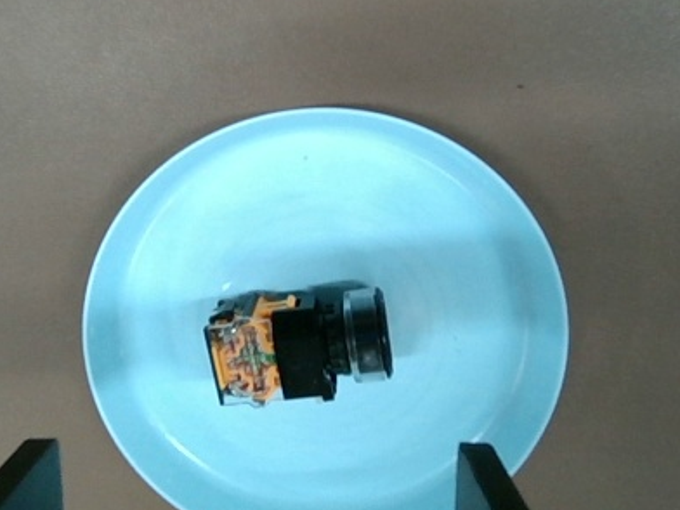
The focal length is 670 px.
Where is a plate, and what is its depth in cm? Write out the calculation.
Location: (313, 193)
Edge pixels: (142, 477), (505, 183)
Size in the image = √((505 − 142)² + (477 − 183)²) = 467 px
Real size ≈ 18.5 cm
Distance = focal length × real size / size in the image = 670 × 18.5 / 467 = 26.5 cm
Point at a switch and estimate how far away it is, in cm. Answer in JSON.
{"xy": [295, 351], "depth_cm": 24.4}
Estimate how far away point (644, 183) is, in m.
0.258
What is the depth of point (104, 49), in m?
0.251
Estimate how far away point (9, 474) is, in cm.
13.1
